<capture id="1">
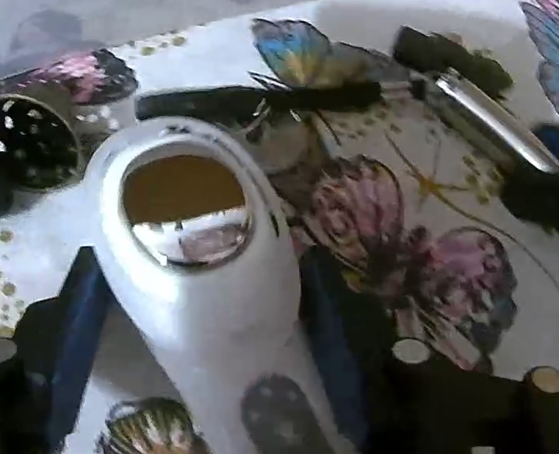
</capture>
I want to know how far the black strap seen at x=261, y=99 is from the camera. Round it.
0.15 metres
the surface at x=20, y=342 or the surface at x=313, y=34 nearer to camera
the surface at x=20, y=342
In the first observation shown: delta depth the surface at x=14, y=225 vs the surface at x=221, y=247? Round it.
0.03 metres
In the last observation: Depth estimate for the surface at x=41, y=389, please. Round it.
0.07 metres
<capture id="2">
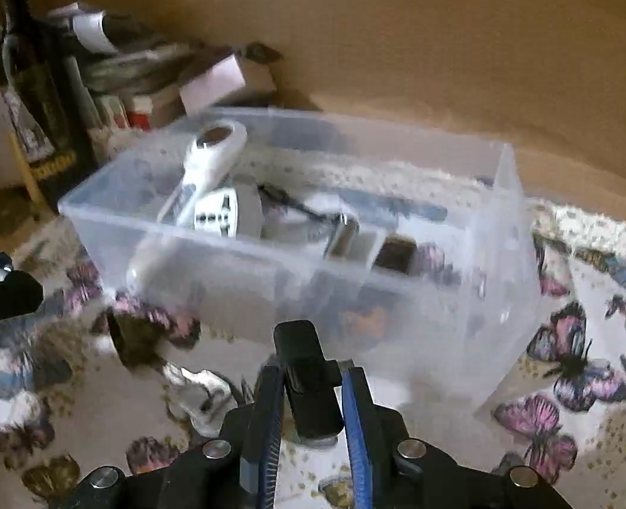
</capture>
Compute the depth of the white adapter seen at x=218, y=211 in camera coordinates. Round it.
0.23 metres
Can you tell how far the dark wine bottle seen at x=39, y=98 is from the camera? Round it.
0.25 metres
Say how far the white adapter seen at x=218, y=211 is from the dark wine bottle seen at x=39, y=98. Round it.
0.23 metres
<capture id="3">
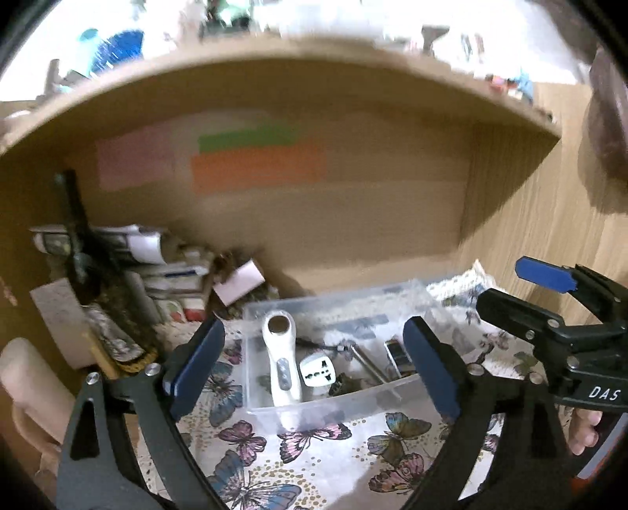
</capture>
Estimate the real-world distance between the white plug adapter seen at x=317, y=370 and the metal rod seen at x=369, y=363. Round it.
0.09 metres
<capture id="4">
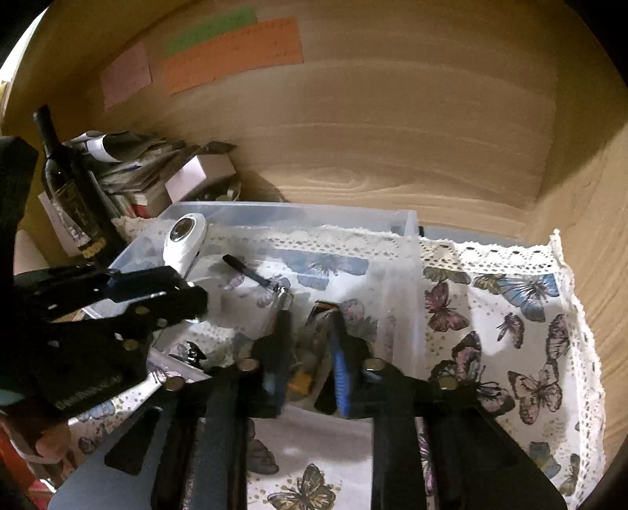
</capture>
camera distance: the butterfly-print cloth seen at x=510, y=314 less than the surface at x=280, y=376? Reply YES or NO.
NO
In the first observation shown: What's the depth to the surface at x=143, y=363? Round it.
0.11 metres
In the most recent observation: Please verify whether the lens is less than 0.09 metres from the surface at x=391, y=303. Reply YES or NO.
NO
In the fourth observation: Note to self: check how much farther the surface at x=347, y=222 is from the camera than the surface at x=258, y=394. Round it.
0.13 metres
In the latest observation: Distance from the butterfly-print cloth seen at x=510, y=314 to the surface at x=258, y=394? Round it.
0.24 metres
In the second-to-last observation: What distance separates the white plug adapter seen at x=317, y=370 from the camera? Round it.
0.25 metres
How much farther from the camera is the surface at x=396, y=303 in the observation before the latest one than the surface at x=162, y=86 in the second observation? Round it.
0.09 metres
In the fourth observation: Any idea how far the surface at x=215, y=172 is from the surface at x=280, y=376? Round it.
0.27 metres
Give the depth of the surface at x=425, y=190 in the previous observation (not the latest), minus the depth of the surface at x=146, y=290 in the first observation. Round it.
0.33 metres
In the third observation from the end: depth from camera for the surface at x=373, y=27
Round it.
0.30 metres
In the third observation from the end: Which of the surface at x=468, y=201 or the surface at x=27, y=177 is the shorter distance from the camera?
the surface at x=468, y=201
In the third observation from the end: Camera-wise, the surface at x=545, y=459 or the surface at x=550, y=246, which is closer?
the surface at x=545, y=459
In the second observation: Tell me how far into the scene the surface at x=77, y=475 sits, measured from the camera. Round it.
0.13 metres
